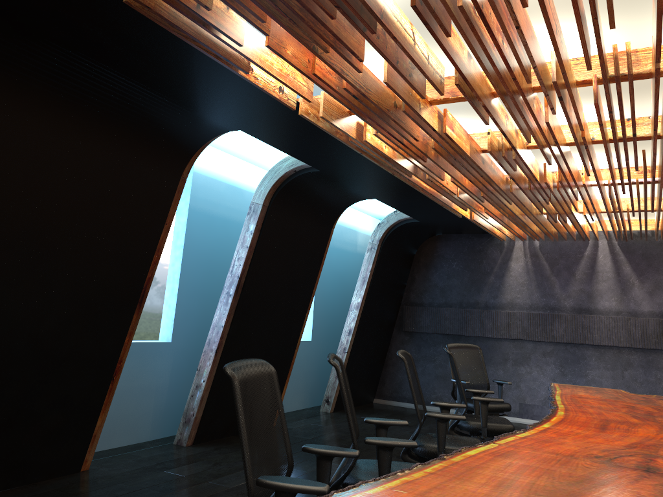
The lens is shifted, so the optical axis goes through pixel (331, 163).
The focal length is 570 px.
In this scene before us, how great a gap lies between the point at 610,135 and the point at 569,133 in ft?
1.10

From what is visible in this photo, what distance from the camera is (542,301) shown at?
943 centimetres

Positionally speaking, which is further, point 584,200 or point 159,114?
point 584,200

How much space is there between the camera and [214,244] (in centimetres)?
752

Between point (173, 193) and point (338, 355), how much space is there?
5.01 meters

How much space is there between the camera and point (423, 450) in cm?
422

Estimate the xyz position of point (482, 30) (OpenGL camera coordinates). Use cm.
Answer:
(81, 71, -303)

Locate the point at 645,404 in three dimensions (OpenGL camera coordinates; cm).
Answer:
(307, -236, -555)

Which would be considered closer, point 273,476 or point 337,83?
point 273,476

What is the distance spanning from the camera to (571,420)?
4.26 m

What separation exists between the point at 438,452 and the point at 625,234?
5645mm

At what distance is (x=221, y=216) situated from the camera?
7.68 metres

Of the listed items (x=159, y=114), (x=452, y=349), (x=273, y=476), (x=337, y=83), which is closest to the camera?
(x=273, y=476)

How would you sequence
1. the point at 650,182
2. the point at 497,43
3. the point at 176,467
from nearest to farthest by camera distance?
1. the point at 497,43
2. the point at 176,467
3. the point at 650,182

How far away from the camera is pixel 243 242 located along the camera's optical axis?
6.50 m

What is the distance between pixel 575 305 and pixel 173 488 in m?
6.92

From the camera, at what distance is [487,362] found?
9.59 meters

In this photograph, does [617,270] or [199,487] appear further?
[617,270]

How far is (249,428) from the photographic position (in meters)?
2.47

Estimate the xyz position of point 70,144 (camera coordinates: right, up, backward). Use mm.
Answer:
(-1990, 143, -4324)

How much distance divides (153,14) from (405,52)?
1.38m

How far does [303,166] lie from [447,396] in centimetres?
566

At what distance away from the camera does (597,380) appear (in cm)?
877
